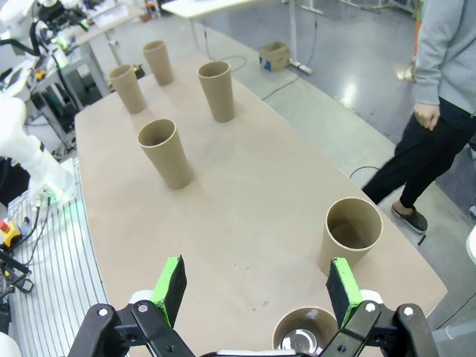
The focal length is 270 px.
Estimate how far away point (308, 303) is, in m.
0.45
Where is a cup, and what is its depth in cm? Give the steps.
Position in the image: (152, 133)
Opposite edges: (150, 160), (182, 149)
Span in pixels = √((182 − 150)² + (160 − 149)²) = 34 px
Actual span ≈ 7.1 cm
Depth = focal length × actual span ÷ span in pixels = 270 × 7.1 ÷ 34 = 56.4 cm
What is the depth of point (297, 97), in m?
2.20
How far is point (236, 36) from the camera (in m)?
3.15
